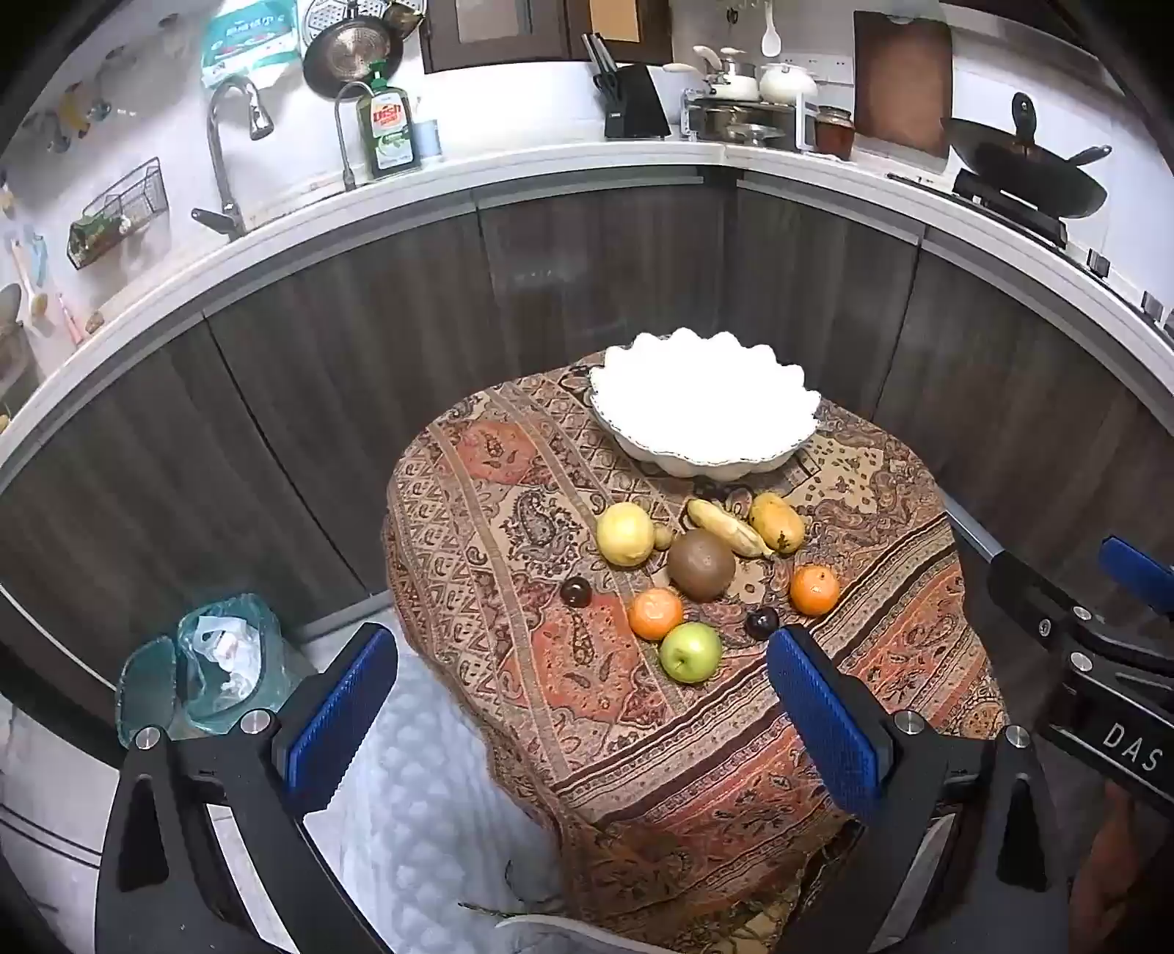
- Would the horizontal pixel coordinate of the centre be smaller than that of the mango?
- yes
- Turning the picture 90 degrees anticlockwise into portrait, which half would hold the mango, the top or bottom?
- top
